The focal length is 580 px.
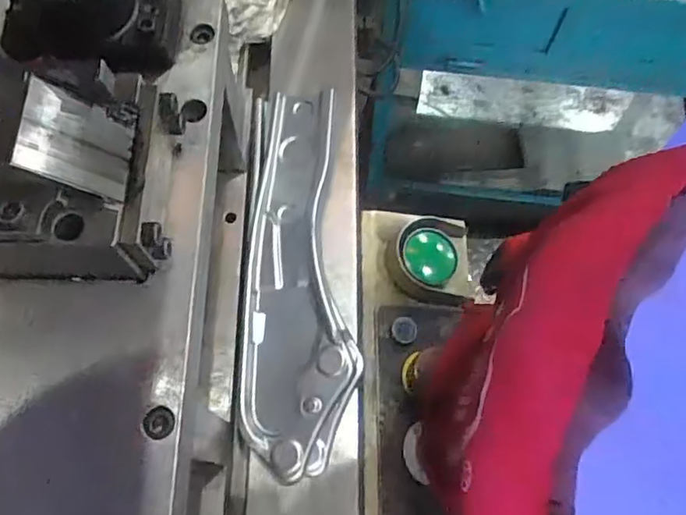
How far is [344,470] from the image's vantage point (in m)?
0.594

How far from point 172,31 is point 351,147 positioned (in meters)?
0.288

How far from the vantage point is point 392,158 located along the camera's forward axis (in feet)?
5.237

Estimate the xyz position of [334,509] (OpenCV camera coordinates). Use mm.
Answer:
(-9, 252, 581)

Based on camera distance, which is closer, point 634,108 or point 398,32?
point 398,32

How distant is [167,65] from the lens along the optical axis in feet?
1.577

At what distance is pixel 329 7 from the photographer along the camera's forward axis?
2.697ft

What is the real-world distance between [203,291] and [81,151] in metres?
0.255

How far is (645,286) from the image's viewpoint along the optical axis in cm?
25.0

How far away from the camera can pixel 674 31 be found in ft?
3.294

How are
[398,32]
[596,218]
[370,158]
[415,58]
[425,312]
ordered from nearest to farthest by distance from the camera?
1. [596,218]
2. [425,312]
3. [398,32]
4. [415,58]
5. [370,158]

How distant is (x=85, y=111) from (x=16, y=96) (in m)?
0.039

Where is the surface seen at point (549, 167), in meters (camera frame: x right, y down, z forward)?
(0.572, -0.250, 1.615)

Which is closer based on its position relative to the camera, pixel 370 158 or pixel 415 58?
pixel 415 58

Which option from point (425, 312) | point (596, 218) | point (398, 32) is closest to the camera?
point (596, 218)

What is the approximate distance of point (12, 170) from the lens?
336mm

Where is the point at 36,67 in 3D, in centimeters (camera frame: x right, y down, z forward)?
(-18.9, -11.7, 35.9)

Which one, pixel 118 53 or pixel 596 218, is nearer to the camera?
pixel 596 218

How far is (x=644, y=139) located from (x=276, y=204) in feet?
4.456

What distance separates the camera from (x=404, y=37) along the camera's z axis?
3.273 ft

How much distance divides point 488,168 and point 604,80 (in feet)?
1.611

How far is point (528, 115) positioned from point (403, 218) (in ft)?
3.702

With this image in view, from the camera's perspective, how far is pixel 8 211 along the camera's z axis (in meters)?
0.340
